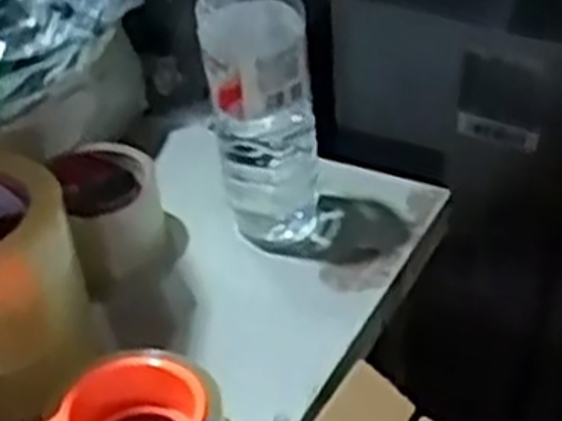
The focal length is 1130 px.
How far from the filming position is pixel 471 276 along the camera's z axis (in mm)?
999

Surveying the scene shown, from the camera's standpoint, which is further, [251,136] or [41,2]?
[41,2]

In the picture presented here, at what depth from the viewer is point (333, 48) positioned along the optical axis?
39.30 inches

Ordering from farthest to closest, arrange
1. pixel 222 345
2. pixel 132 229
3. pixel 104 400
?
pixel 132 229, pixel 222 345, pixel 104 400

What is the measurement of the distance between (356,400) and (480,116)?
1.061 ft

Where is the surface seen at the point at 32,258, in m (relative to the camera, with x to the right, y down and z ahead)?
(-0.145, 0.028, 0.658)

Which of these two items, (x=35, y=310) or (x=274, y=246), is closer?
(x=35, y=310)

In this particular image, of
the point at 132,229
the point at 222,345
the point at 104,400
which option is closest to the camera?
the point at 104,400

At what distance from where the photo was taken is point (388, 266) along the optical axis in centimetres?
76.8

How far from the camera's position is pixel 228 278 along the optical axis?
776 millimetres

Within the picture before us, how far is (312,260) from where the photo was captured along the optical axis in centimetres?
77.3

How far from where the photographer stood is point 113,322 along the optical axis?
0.751 metres

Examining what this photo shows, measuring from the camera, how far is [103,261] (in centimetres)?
76.5

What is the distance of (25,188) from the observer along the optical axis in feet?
2.232

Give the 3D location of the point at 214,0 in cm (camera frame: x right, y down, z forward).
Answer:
(-4.1, -12.9, 69.5)

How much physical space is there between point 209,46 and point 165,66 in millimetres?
319

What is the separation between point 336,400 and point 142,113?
36.8 centimetres

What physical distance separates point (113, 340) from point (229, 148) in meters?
0.148

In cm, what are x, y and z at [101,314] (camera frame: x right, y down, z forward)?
(-12.0, 7.0, 75.5)

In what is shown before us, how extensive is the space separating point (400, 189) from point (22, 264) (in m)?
0.299

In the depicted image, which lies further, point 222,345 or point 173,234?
point 173,234

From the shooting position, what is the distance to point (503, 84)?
90.6 cm

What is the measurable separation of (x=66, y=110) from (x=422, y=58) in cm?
31.0
